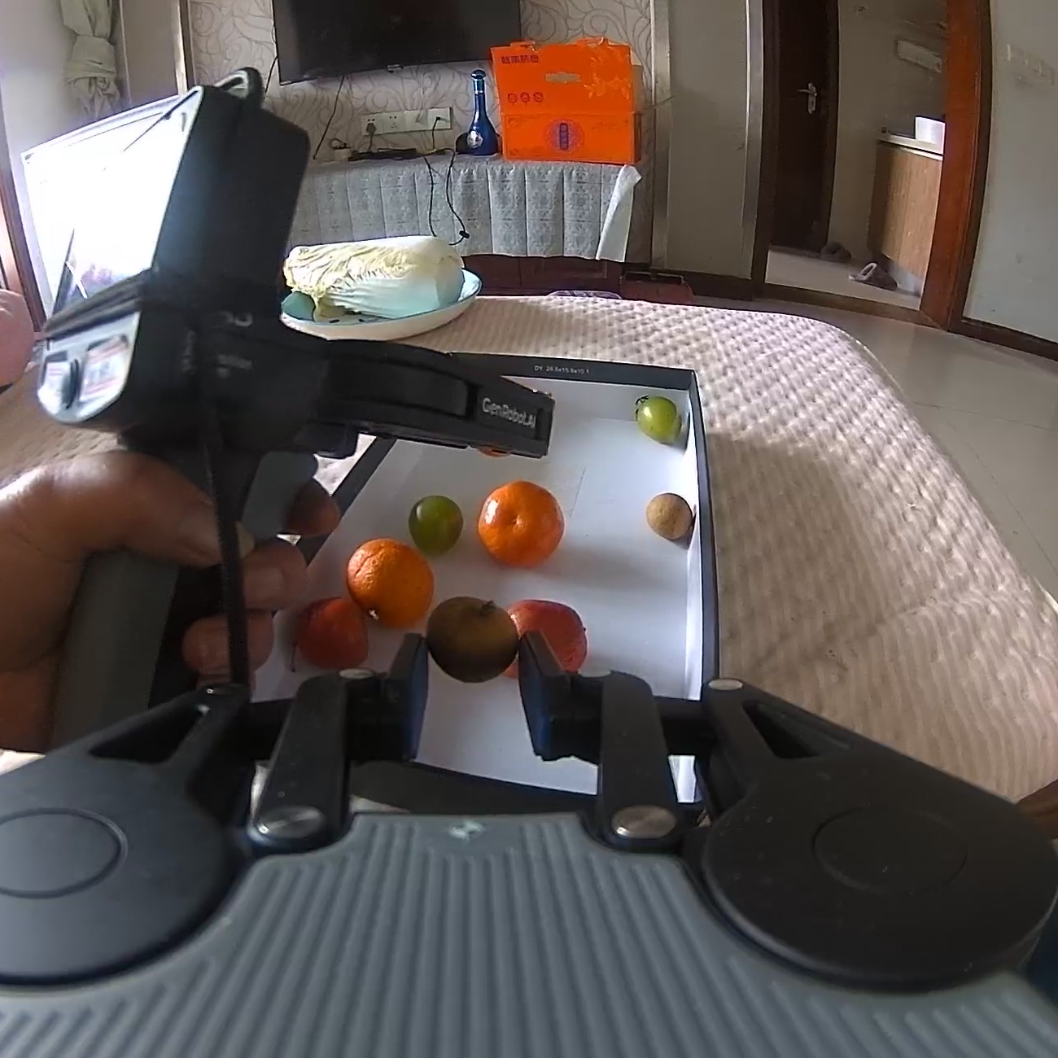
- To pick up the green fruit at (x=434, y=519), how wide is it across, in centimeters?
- 2.6 centimeters.
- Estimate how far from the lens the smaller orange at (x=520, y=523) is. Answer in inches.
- 10.7 inches.
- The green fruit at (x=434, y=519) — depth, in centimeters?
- 29.1 centimeters.
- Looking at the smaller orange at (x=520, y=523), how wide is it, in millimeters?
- 39 millimeters.
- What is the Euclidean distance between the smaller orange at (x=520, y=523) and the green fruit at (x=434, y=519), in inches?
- 1.8 inches.
